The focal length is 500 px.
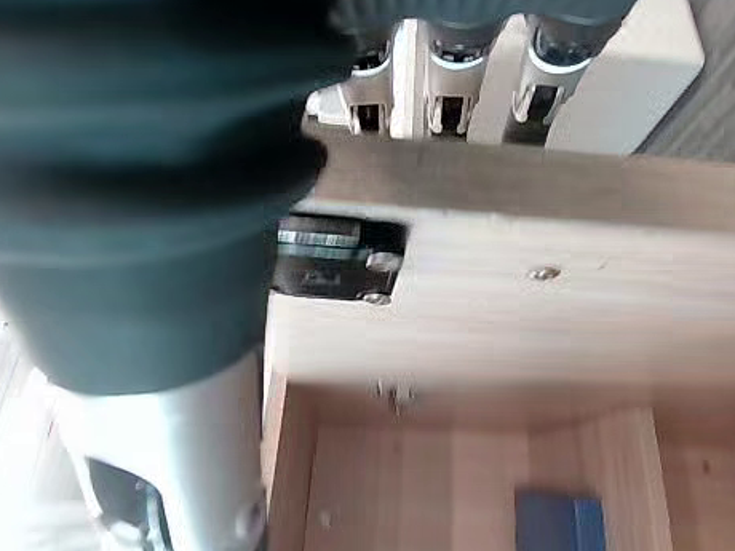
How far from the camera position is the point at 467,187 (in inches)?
4.18

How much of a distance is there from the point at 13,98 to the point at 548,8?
0.230 feet

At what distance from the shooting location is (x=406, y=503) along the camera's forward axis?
53.9 centimetres

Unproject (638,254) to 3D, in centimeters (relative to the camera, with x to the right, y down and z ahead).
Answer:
(6.1, -0.4, 11.9)

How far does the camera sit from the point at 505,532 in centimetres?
53.7

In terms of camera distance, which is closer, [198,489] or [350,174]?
[198,489]

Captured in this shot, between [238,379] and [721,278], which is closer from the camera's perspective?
[238,379]

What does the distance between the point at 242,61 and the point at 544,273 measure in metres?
0.101

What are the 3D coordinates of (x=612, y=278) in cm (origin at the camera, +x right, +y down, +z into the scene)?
(6.2, 0.1, 13.2)

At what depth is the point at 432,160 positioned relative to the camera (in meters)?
0.108

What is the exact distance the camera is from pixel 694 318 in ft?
0.504

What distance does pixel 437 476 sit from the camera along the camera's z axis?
0.554 metres

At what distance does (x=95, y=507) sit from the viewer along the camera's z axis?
0.234 feet

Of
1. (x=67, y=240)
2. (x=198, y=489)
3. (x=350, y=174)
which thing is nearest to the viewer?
(x=67, y=240)

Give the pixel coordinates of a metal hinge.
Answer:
[336,254]

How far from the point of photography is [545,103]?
0.145m

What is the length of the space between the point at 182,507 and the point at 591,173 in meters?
0.102
